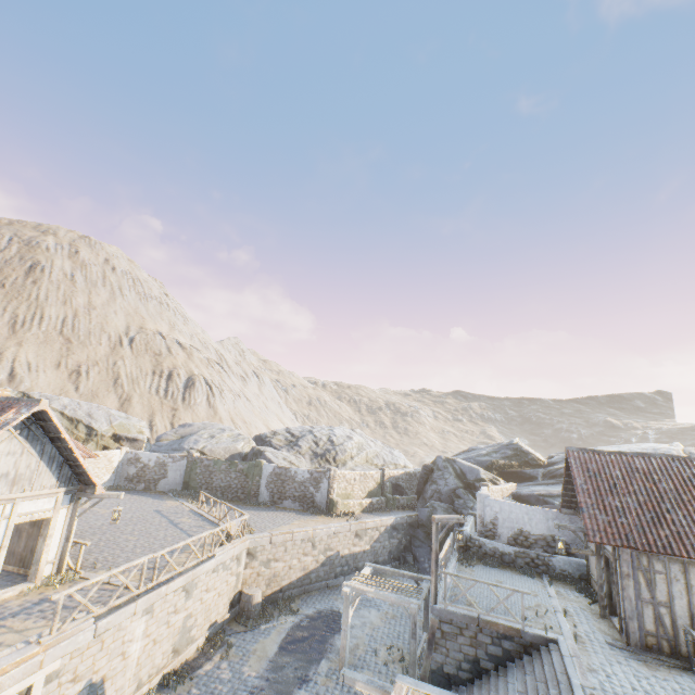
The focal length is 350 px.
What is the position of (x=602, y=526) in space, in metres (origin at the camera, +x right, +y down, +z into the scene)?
(8.90, 6.24, 12.14)

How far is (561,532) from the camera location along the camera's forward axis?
1722 cm

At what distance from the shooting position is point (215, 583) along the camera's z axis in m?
15.6

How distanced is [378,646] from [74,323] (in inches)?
2641

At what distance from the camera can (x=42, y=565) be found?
1181 centimetres

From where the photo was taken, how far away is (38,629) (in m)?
9.41

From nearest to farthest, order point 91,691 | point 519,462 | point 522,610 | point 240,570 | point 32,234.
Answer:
point 91,691 → point 522,610 → point 240,570 → point 519,462 → point 32,234

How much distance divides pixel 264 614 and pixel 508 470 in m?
24.2

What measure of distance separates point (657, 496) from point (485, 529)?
867 centimetres

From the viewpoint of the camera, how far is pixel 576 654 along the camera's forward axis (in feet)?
33.7

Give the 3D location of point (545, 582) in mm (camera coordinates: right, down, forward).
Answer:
(8960, 10629, 15711)

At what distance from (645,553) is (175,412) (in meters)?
55.5

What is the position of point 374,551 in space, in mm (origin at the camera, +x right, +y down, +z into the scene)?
(1857, 14209, 24250)

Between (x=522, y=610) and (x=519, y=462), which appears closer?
(x=522, y=610)

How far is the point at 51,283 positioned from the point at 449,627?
7963cm

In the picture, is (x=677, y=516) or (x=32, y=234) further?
(x=32, y=234)

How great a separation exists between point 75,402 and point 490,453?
129 ft

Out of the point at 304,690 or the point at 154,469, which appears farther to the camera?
the point at 154,469

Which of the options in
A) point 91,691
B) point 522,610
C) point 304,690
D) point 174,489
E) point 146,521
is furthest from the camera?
point 174,489

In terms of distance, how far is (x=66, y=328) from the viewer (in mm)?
57281

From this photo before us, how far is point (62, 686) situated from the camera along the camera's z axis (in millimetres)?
9062

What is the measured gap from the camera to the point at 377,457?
1528 inches

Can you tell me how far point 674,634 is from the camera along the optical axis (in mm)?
10562
